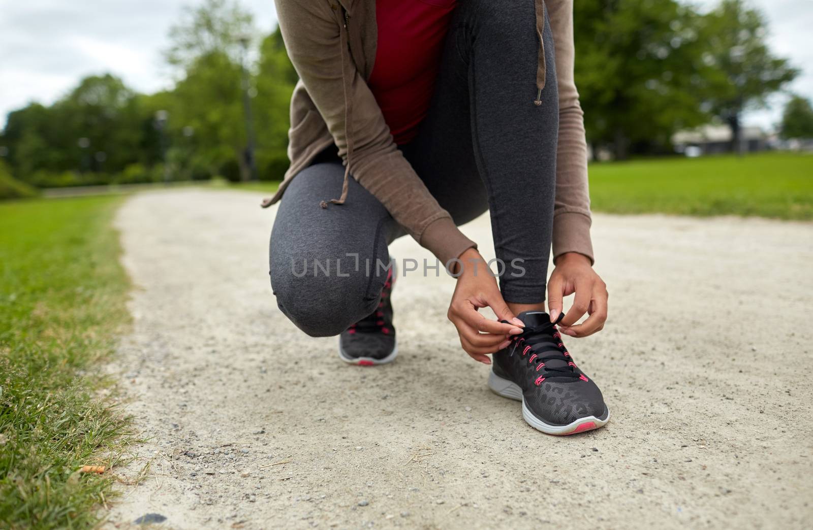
distance camera to the white rubber sole located at column 535, row 421: 1021 mm
distance camera to pixel column 418, row 0: 1119 mm
distance camera to the hoodie drawstring located at column 346, row 111: 1118 mm
distance camera to the black sneaker located at column 547, row 379: 1021 mm
distance camera to pixel column 404, row 19: 1127 mm
distance camera to pixel column 349, row 24: 1090 mm
pixel column 556, row 242 camera depth: 1100 mm
